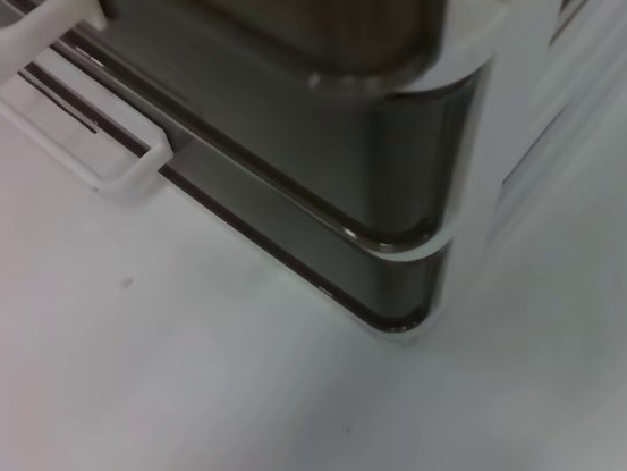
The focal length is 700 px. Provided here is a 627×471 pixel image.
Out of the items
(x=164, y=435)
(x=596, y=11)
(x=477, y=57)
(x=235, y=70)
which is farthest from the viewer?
(x=164, y=435)

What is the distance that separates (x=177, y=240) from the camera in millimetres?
327

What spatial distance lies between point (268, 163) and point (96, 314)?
13.4cm

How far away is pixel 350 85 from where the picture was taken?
0.15m

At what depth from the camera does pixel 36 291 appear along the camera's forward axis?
32.2 cm

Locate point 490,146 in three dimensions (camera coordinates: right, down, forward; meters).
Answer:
(0.047, -0.024, 0.191)

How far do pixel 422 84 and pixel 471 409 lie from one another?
196 mm

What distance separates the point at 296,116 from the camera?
18.4 cm

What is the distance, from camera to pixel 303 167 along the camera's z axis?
0.21 meters

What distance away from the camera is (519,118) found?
20.1 cm

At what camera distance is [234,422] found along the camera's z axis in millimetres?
302

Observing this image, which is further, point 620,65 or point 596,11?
point 620,65

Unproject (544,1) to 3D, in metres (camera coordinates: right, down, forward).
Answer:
(0.049, -0.049, 0.151)

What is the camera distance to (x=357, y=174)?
18.9cm

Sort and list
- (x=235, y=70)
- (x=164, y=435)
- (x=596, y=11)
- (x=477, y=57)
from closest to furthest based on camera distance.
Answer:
(x=477, y=57)
(x=235, y=70)
(x=596, y=11)
(x=164, y=435)

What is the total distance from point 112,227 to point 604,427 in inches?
9.16

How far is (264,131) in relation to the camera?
20.9cm

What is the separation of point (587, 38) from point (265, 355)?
0.584 ft

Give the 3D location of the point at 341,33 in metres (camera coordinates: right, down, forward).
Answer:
(0.006, -0.040, 0.139)

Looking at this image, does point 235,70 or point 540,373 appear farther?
point 540,373

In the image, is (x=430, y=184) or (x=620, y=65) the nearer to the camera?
(x=430, y=184)

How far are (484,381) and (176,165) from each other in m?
0.16

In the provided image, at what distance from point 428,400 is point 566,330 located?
6.7 centimetres
